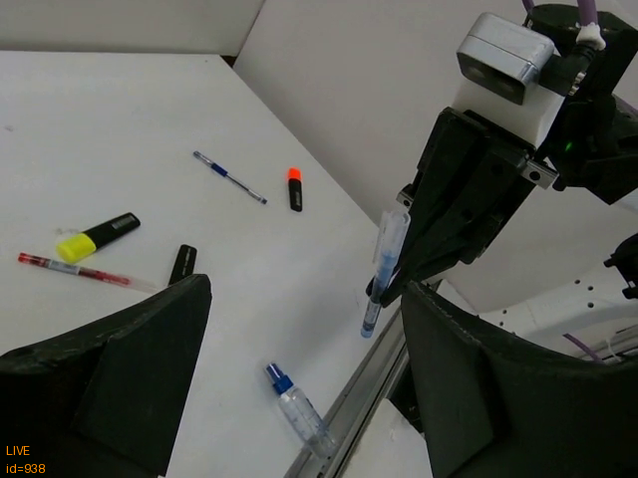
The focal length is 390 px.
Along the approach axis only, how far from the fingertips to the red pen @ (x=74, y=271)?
16.8 cm

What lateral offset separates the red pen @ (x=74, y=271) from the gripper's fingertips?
Left by 27.1 cm

